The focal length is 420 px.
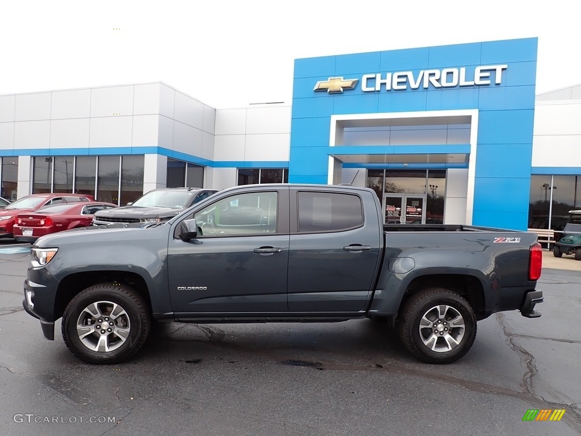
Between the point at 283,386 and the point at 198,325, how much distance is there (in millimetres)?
2199

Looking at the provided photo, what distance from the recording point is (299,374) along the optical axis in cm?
415

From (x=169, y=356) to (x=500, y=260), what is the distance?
3.69 meters

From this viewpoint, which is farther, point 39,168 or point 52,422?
point 39,168

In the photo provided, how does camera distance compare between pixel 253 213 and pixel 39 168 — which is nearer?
pixel 253 213

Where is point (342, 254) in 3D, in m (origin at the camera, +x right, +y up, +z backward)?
(0.54, -0.37, -4.36)

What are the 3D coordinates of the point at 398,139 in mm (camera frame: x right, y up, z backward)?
(4679, 3378, -18250)

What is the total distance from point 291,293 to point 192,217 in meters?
1.30

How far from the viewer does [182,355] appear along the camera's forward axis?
456cm

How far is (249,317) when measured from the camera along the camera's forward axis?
14.2ft

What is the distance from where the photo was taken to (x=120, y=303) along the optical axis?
420 cm

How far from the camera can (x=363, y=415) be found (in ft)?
11.1

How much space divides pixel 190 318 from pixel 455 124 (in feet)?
52.5

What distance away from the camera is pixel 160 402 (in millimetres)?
3502

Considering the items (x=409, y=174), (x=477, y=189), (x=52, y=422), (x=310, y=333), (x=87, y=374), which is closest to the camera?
(x=52, y=422)

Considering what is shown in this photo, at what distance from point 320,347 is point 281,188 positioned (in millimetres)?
1942

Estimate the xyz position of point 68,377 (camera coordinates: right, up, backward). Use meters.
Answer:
(-2.06, -1.48, -3.91)

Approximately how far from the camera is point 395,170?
62.8ft

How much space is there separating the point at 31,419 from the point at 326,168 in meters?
15.4

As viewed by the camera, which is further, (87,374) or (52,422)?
(87,374)

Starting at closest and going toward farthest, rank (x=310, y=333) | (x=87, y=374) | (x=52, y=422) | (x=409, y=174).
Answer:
(x=52, y=422) → (x=87, y=374) → (x=310, y=333) → (x=409, y=174)

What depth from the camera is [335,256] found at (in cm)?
434

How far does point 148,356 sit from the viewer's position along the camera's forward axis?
4.50 m
